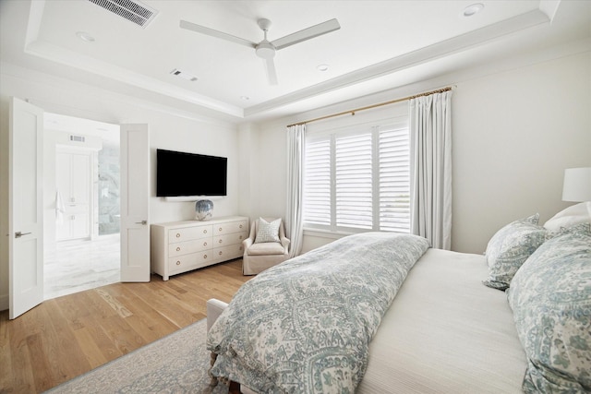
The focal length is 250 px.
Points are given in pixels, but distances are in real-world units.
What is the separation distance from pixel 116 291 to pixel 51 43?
289 centimetres

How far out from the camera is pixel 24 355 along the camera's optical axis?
1.94 meters

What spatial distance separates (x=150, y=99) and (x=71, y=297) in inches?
112

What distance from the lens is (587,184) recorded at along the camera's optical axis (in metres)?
1.80

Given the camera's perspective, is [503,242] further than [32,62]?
No

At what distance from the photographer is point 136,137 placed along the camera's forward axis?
11.6 feet

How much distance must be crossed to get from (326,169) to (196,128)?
97.3 inches

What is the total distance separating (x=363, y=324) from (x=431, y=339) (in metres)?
0.28

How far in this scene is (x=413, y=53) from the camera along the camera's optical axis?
277cm

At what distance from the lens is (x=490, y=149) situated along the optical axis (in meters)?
2.80

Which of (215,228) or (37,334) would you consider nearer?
(37,334)

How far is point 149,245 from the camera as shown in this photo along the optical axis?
141 inches

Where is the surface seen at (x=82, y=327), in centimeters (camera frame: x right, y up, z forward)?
(-203, -124, 237)

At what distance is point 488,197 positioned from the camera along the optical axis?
2818mm

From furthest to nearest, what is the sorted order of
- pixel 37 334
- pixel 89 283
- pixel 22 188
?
pixel 89 283, pixel 22 188, pixel 37 334

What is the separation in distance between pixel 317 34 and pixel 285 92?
1.94 m

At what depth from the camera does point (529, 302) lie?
37.7 inches

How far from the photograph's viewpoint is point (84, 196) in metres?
6.64

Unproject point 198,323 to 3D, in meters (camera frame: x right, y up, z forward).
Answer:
(-0.96, -1.25, 2.44)

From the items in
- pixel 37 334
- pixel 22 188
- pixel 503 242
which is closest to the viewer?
pixel 503 242

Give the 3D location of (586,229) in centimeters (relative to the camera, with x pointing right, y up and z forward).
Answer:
(149, -16, 126)

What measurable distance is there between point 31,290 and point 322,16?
4.14 meters

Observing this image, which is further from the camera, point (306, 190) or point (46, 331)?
point (306, 190)
